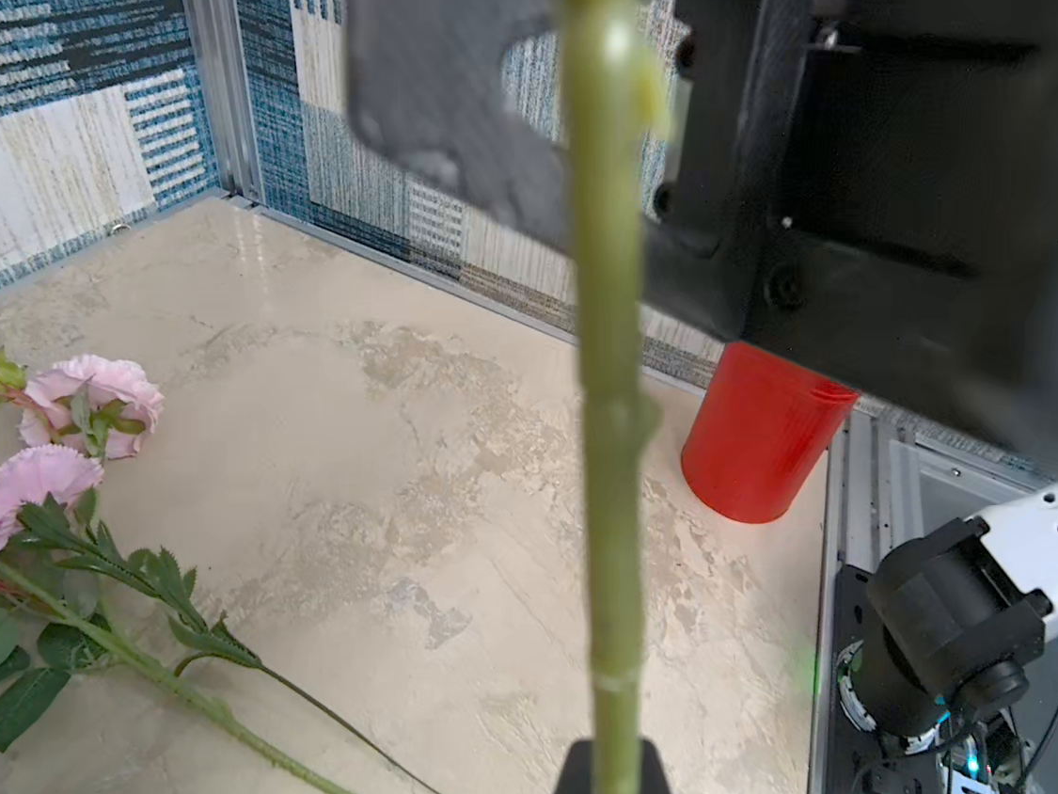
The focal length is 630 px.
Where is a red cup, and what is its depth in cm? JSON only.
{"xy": [772, 412], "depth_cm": 46.6}
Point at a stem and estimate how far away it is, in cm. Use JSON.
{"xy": [119, 647], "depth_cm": 35.1}
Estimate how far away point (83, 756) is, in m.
0.33
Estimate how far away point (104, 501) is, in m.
0.42
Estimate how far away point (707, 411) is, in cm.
51.8
